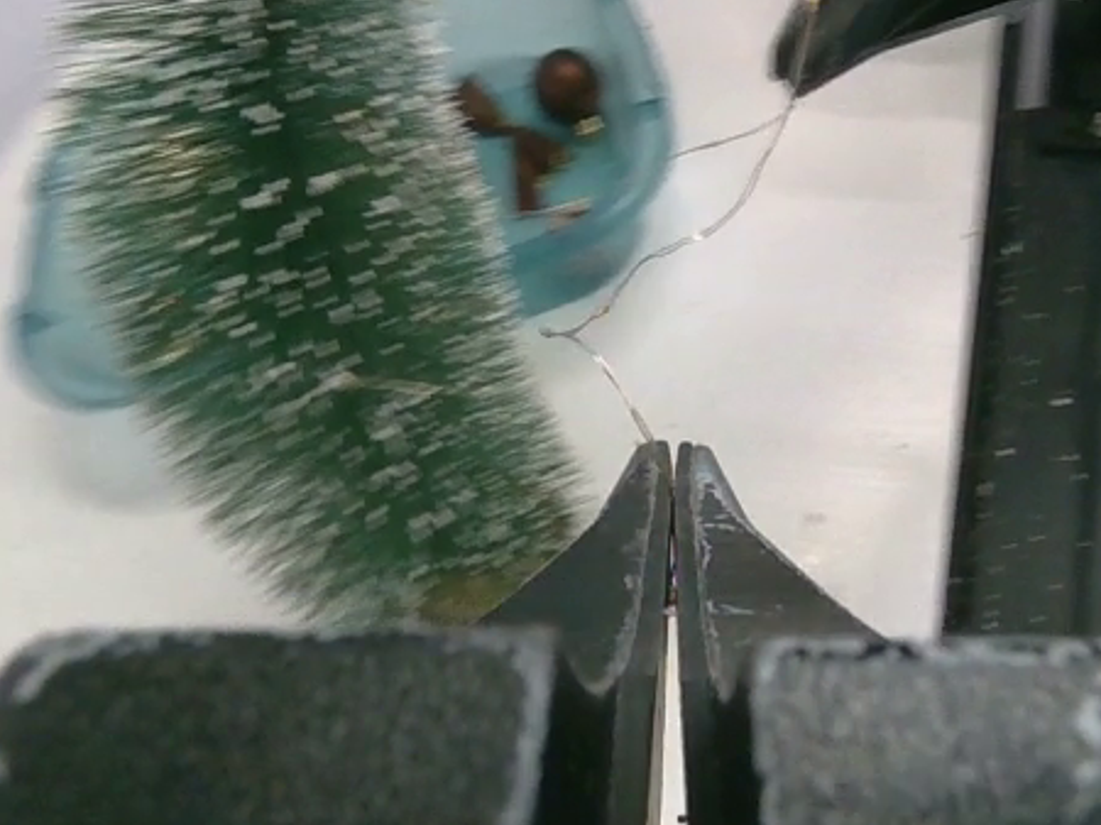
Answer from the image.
**Question:** I'm curious, is the brown ball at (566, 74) narrower than 19 mm? Yes or no?
**Answer:** No

**Question:** Is the brown ball sitting left or right of the tree in the photo?
**Answer:** Right

**Question:** If the robot picked up the brown ball and carried it to the tree, would that object end up farther from the camera or closer to it than where it started?
**Answer:** Closer

**Question:** If the brown ball were slid to the tree, which way would it move in the image, down or up?
**Answer:** Down

